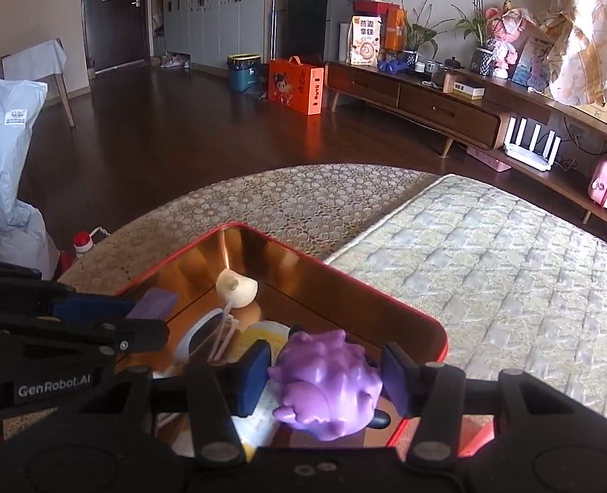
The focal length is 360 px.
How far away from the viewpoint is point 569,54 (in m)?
1.086

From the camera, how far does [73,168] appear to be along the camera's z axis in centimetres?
170.7

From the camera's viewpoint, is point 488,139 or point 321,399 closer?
point 321,399

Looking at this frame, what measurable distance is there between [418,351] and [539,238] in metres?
0.268

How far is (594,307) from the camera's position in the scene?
0.919 ft

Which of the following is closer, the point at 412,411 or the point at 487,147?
the point at 412,411

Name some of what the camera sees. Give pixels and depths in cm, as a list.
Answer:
- quilted pale mat (528,282): 31.1 cm
- purple spiky toy (325,384): 12.2 cm
- red-rimmed tin tray (332,274): 23.2 cm
- small dark purple block (156,302): 20.2 cm

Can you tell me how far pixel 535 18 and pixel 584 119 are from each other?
568mm

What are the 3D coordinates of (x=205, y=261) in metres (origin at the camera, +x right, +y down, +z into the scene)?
(-0.075, 0.011, 0.269)

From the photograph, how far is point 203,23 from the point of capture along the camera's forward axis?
305.7 centimetres

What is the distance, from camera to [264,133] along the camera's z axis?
1.926 m

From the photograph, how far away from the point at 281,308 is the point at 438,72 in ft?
5.678

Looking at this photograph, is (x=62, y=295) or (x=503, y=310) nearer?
(x=62, y=295)

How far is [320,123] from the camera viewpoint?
6.673 ft

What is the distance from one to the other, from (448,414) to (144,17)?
221.69 inches

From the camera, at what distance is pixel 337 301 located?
0.796 feet

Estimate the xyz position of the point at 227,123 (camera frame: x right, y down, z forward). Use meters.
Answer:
(-0.468, -0.744, 2.068)

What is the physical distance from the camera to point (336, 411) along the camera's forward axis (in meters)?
0.118
